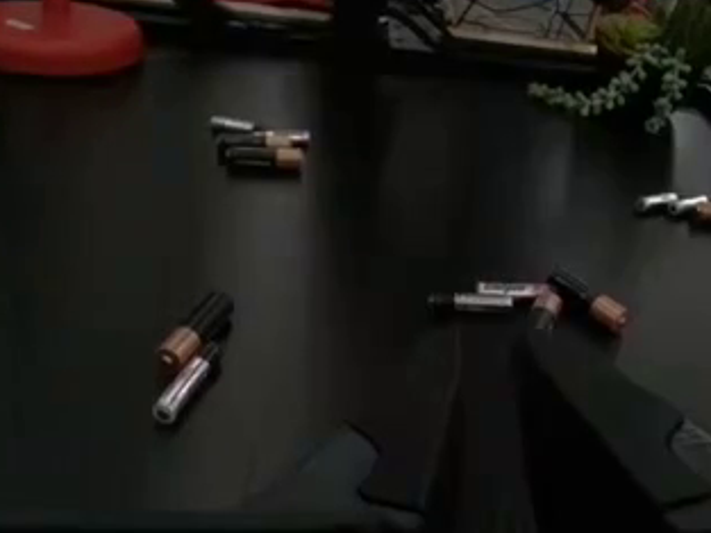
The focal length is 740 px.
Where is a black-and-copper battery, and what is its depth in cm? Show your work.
Position in the image: (605, 309)
Opposite edges: (551, 275), (626, 325)
Apparent span = √((626 - 551)² + (325 - 275)²) = 90 px
True span ≈ 4.9 cm
Depth = focal length × true span / apparent span = 740 × 4.9 / 90 = 40.3 cm
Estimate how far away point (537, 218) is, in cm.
48.9
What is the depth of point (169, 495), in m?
0.26
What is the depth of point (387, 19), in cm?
73.1
